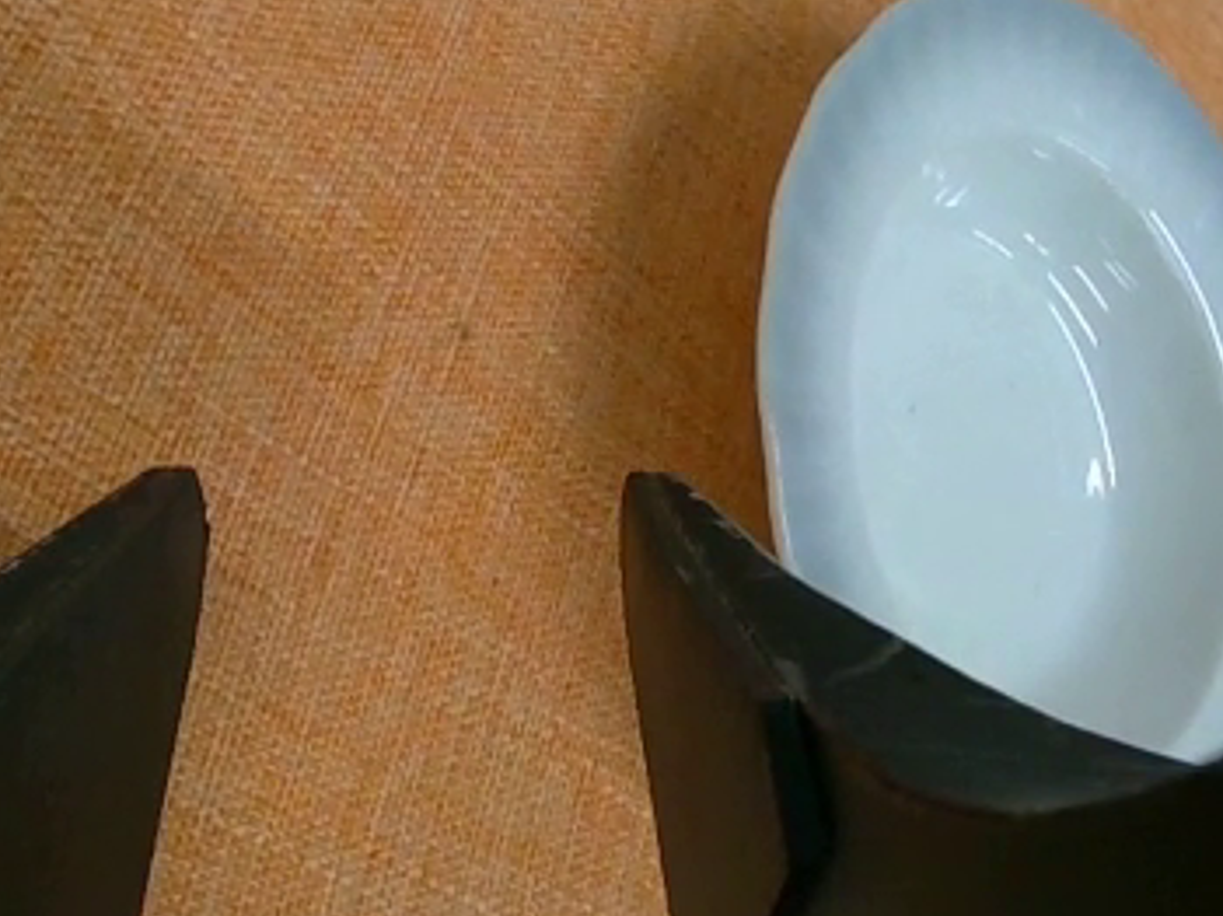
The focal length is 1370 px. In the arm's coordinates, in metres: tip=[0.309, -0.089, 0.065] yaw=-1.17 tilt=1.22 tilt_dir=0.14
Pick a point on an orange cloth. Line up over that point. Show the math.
Orange cloth: at (302, 113)
Spot straight below the gripper: (246, 542)
Error right in the image: about 0.005 m
Error up in the image: about 0.064 m
Image right, in the arm's axes = (cos(yaw), sin(yaw)) = (cos(-1.17), sin(-1.17)) = (0.390, -0.921)
Image up, in the arm's axes = (-sin(yaw), cos(yaw)) = (0.921, 0.390)
Move = error right * image right + error up * image up = 0.005 * (0.390, -0.921) + 0.064 * (0.921, 0.390) = (0.061, 0.020) m
New position = tip + move = (0.309, -0.089) + (0.061, 0.020) = (0.370, -0.069) m
Distance to move = sqrt(0.061^2 + 0.020^2) = 0.064 m
Lined up before the move (within 0.02 m)? 0.064 >= 0.02, so no
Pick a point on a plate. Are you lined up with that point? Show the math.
Plate: at (1046, 428)
Spot straight below the gripper: (246, 542)
Error right in the image: about 0.180 m
Error up in the image: about 0.033 m
Image right, in the arm's axes = (cos(yaw), sin(yaw)) = (cos(-1.17), sin(-1.17)) = (0.390, -0.921)
Image up, in the arm's axes = (-sin(yaw), cos(yaw)) = (0.921, 0.390)
Move = error right * image right + error up * image up = 0.180 * (0.390, -0.921) + 0.033 * (0.921, 0.390) = (0.101, -0.153) m
New position = tip + move = (0.309, -0.089) + (0.101, -0.153) = (0.410, -0.242) m
Distance to move = sqrt(0.101^2 + (-0.153)^2) = 0.183 m
Lined up (within 0.02 m)? 0.183 >= 0.02, so no
